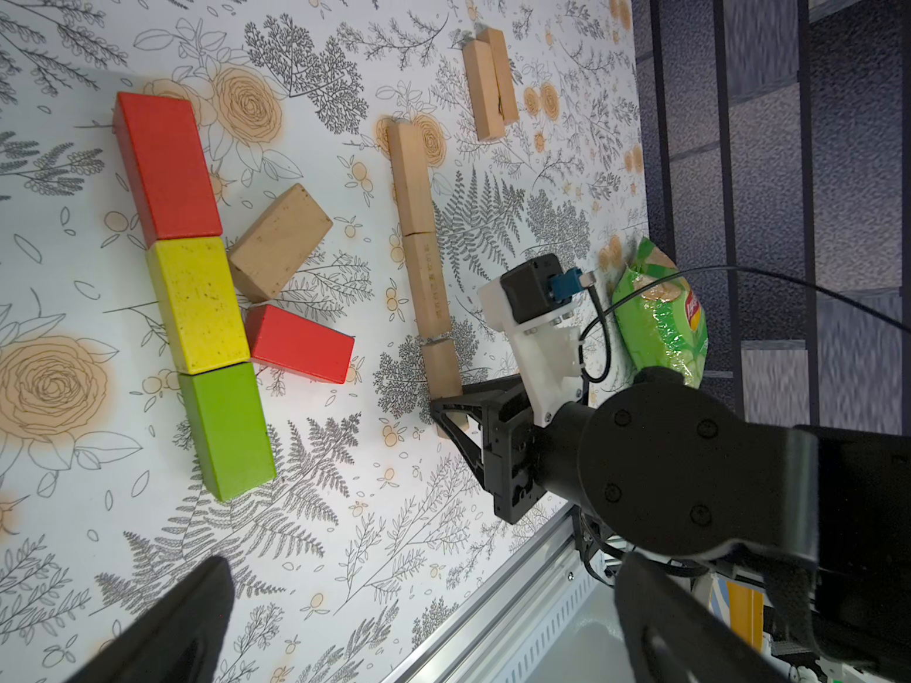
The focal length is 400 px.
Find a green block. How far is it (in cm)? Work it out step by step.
Location: (219, 393)
Edge pixels: (215, 369), (242, 492)
Size in the image = √((242 − 215)² + (492 − 369)²) = 126 px
Physical size ≈ 6.0 cm
Depth = focal length × physical size ÷ size in the image = 400 × 6.0 ÷ 126 = 19.0 cm
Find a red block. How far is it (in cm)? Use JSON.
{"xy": [156, 127], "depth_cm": 17.8}
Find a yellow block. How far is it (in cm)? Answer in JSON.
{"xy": [187, 265], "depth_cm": 18.5}
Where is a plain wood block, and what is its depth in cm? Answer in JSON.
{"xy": [285, 235], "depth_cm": 21.7}
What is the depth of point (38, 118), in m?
0.173
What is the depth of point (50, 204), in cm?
17.6
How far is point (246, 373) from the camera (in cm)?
20.2
